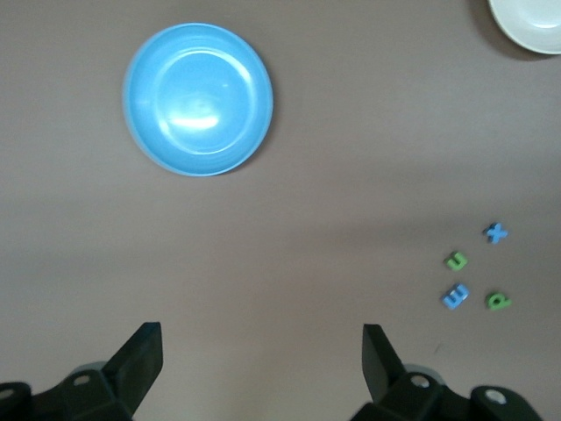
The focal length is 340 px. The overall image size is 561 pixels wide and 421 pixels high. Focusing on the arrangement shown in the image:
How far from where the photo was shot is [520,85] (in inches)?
18.55

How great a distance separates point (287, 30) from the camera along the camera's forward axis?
45.9 centimetres

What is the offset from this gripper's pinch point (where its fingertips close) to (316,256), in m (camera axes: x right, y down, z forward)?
(0.060, 0.002, 0.355)

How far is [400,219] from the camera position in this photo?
50.8 cm

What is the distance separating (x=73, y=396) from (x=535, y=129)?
596mm

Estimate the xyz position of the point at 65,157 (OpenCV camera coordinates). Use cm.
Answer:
(-31.9, -8.3, 49.2)

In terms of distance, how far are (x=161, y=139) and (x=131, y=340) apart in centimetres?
39.6

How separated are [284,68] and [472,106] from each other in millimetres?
270

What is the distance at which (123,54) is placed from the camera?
1.529ft

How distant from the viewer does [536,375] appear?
55.4 cm

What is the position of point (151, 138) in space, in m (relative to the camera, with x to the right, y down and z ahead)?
(-0.184, -0.106, 0.473)

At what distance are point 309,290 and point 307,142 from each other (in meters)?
0.226

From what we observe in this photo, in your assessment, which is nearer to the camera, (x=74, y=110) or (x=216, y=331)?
(x=74, y=110)

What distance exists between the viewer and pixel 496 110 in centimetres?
47.8

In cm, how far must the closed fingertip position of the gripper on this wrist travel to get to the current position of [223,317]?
39.7

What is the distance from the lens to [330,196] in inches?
19.74

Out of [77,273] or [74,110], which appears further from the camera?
[77,273]

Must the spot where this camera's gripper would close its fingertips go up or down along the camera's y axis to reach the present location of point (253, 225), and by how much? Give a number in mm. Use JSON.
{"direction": "up", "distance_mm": 45}

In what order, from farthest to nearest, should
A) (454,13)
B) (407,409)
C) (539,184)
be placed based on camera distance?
(539,184)
(454,13)
(407,409)

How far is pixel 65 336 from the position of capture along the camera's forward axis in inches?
21.49

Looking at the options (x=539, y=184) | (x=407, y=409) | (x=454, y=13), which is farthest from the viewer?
(x=539, y=184)

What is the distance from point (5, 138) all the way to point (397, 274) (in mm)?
614

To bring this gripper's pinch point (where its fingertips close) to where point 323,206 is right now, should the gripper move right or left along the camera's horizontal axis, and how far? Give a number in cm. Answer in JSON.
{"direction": "right", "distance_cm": 7.0}

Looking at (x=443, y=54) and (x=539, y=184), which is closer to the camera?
(x=443, y=54)

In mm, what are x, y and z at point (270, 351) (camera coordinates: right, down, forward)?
(-21, 222, 549)

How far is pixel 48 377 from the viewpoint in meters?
0.560

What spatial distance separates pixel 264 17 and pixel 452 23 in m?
0.256
